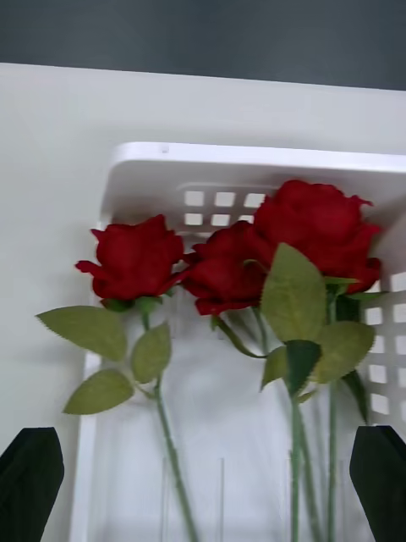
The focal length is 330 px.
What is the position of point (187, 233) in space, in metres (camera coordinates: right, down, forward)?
(-0.011, -0.038, 0.326)

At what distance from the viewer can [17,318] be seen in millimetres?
320

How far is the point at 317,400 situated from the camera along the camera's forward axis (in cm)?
29.8

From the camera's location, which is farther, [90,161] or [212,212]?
[90,161]

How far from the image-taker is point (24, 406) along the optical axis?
11.98 inches

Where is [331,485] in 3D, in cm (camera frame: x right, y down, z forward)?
(11.3, 18.2, 28.0)

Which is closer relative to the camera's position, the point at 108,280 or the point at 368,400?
the point at 108,280

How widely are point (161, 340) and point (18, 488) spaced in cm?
15.4

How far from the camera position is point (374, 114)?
0.372 m

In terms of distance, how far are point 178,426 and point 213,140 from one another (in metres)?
0.291

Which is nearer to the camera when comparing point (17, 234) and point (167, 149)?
point (167, 149)

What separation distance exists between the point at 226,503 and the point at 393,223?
0.908 ft

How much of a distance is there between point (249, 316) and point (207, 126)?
0.211 metres

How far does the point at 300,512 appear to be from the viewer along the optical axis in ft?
0.921

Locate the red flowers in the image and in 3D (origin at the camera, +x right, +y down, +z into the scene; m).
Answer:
[228,254], at (0.023, -0.014, 0.260)

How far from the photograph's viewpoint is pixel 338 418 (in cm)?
29.5

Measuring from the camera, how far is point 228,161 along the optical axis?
0.742 ft

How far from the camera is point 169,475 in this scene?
0.287 meters
